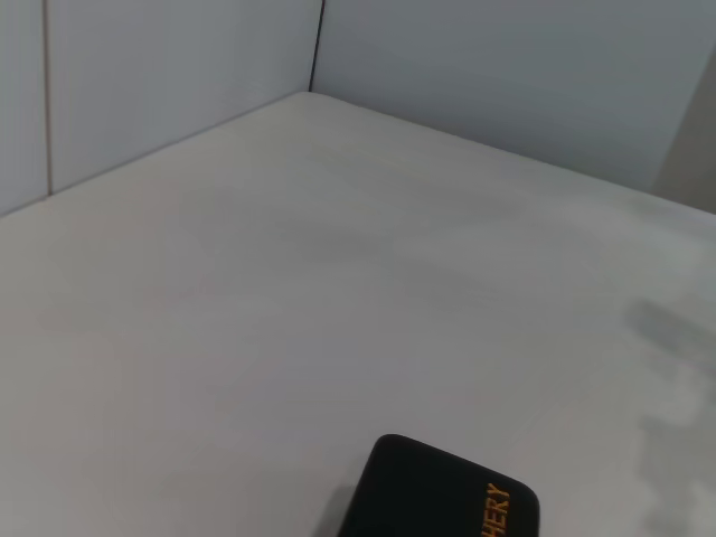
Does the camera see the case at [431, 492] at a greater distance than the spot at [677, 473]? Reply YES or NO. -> NO
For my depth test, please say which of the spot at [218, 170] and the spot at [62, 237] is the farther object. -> The spot at [218, 170]
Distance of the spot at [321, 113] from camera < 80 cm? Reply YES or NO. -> YES
